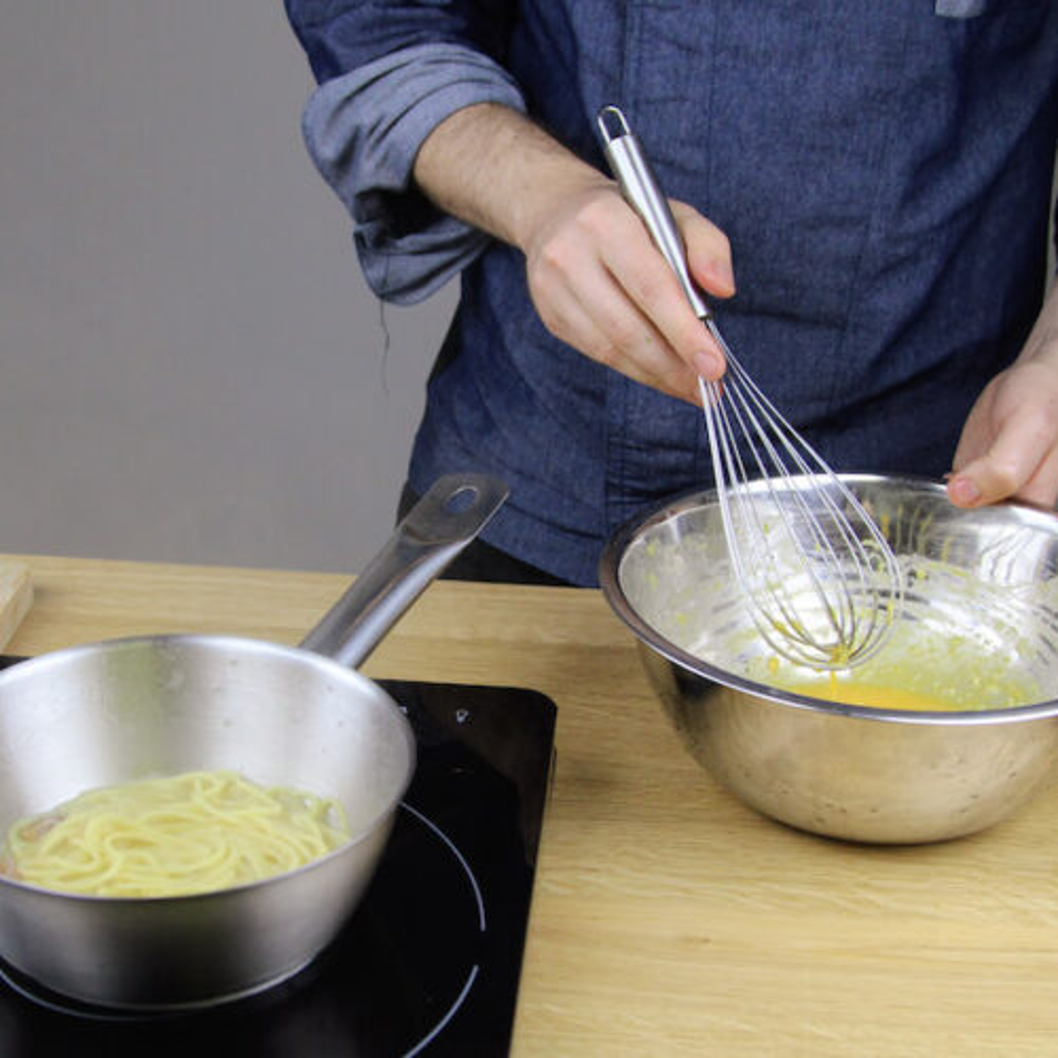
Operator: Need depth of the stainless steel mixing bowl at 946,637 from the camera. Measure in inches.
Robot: 43.3in
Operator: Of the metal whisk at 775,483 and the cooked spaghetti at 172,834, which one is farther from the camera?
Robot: the metal whisk
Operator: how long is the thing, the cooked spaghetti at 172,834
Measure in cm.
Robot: 13.5cm
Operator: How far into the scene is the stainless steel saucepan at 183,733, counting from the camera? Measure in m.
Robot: 0.945m
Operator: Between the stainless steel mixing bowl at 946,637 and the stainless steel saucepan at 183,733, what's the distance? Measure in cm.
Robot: 37.8cm
